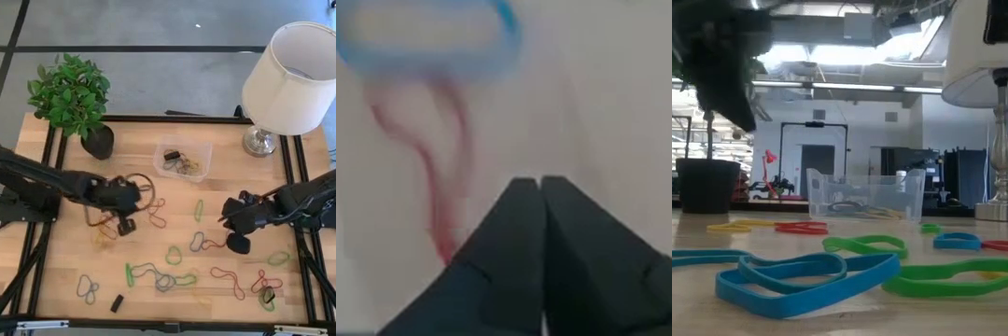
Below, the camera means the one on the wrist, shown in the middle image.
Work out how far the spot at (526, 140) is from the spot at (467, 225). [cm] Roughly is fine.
Around 4 cm.

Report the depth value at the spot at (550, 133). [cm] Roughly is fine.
Around 22 cm.

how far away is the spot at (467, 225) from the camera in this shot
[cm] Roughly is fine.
Around 22 cm.

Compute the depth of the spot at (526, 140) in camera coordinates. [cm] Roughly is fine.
Around 22 cm.

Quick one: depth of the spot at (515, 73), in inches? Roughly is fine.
Around 9 in.

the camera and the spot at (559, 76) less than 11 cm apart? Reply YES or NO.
NO.

